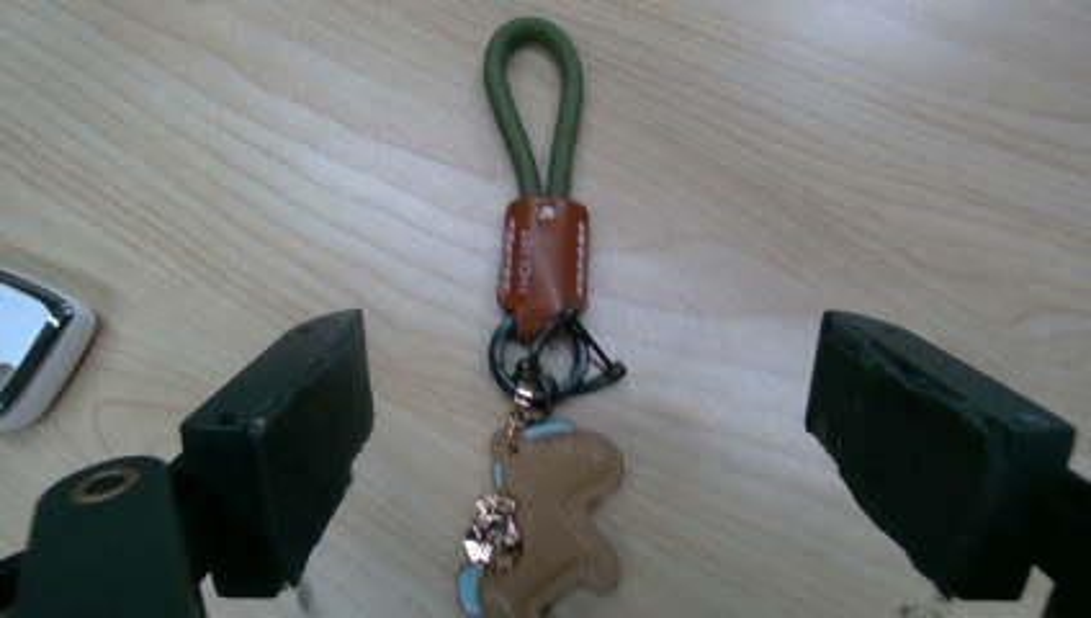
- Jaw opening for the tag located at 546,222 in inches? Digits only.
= 1.0
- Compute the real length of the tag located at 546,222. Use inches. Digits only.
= 1.4
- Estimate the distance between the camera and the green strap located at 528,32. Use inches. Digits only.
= 7.1
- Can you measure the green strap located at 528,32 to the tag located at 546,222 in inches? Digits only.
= 2.7
